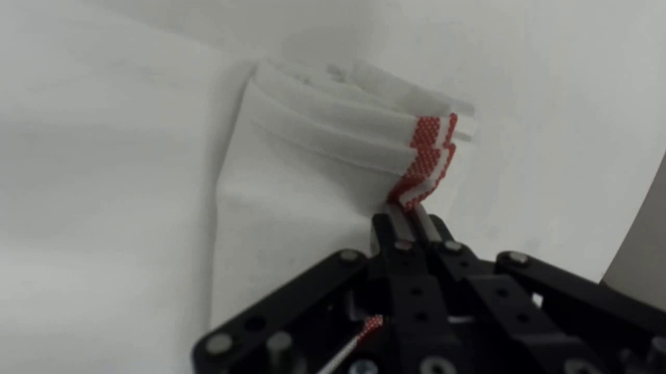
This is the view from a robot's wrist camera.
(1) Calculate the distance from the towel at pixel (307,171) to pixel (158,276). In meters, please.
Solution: 0.094 metres.
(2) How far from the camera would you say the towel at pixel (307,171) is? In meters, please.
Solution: 0.170 metres.
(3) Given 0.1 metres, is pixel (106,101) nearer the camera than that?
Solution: No.
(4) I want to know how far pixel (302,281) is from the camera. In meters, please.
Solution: 0.108 metres.
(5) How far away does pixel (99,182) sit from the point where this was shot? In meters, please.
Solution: 0.158 metres.
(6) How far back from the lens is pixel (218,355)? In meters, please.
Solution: 0.082 metres.
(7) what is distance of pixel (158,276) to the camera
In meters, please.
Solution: 0.191 metres.
